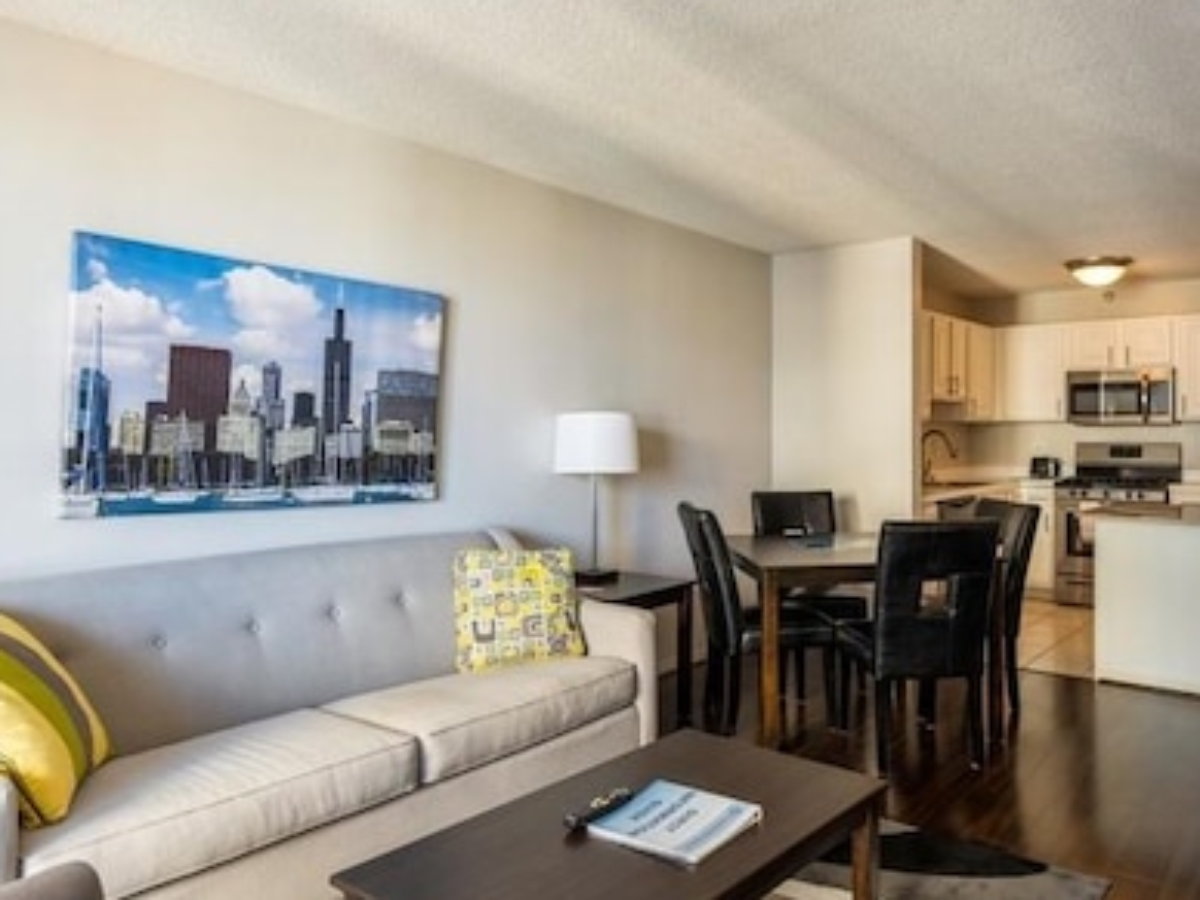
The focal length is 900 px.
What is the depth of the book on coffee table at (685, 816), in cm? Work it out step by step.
Edge pixels: (586, 830), (762, 809)
Real span ≈ 36.9 cm
Span in the image = √((762 − 586)² + (830 − 809)²) = 177 px
Distance = focal length × real span / span in the image = 900 × 36.9 / 177 = 187.6 cm
